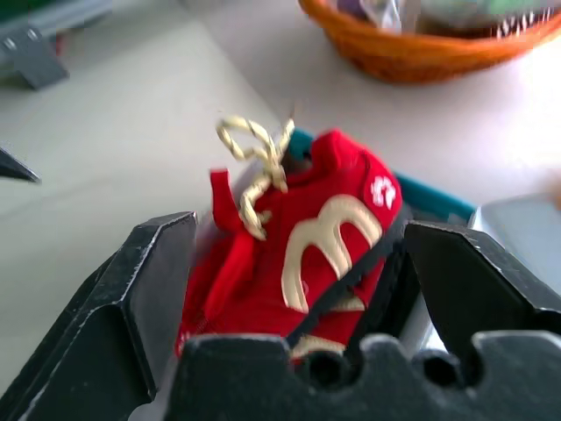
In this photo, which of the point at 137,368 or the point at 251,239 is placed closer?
the point at 137,368

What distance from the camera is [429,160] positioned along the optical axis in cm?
28.2

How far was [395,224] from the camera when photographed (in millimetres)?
177

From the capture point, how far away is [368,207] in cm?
17.3

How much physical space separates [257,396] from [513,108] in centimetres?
35.2

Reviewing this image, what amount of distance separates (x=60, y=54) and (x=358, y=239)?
1.434ft

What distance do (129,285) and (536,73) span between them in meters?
0.397

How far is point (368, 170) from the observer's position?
0.177 m

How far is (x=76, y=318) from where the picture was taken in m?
0.056

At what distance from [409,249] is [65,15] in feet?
1.331

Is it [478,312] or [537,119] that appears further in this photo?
[537,119]

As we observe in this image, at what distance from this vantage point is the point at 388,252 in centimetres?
17.4

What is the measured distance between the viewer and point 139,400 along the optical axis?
68 millimetres

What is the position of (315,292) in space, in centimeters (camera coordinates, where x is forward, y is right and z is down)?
(17.0, 1.9, 4.1)

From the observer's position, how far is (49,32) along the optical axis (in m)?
0.346

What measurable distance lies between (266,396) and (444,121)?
1.036ft

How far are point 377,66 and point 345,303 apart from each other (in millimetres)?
228

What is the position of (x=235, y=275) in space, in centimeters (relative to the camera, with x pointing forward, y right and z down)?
(18.2, -2.1, 3.5)

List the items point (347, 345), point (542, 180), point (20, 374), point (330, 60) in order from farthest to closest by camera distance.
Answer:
1. point (330, 60)
2. point (542, 180)
3. point (347, 345)
4. point (20, 374)

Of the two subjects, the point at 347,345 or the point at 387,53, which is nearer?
the point at 347,345

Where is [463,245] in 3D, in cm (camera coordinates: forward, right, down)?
(7.4, 4.0, 0.8)

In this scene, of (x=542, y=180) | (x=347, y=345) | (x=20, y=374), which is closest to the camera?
(x=20, y=374)

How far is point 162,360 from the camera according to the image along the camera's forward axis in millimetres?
71
